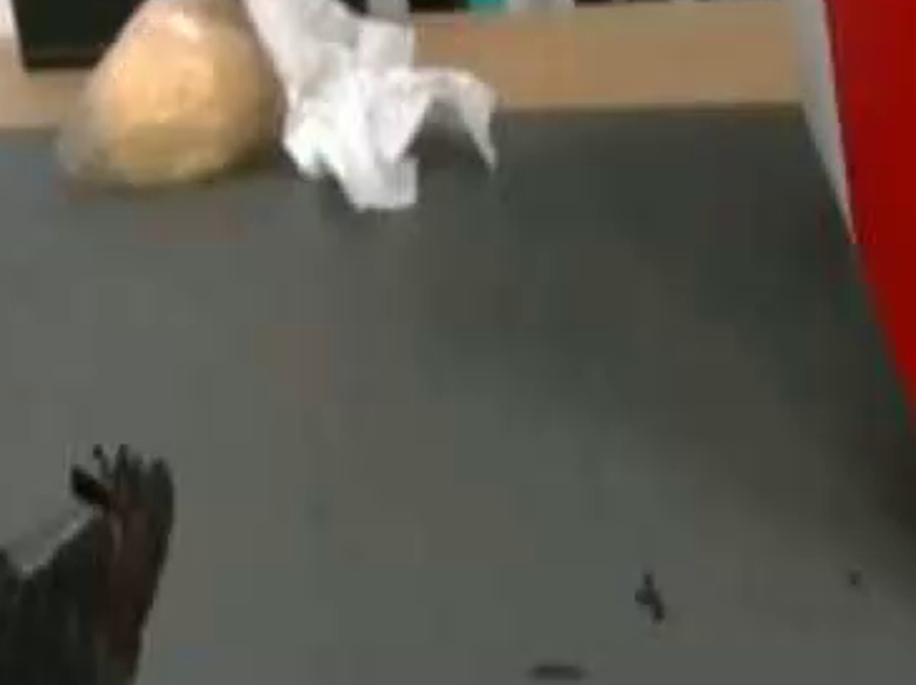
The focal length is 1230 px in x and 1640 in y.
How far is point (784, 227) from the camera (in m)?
0.45
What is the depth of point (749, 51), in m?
0.69
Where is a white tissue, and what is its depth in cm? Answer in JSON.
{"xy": [362, 99], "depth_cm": 52.7}
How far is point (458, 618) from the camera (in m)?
0.28
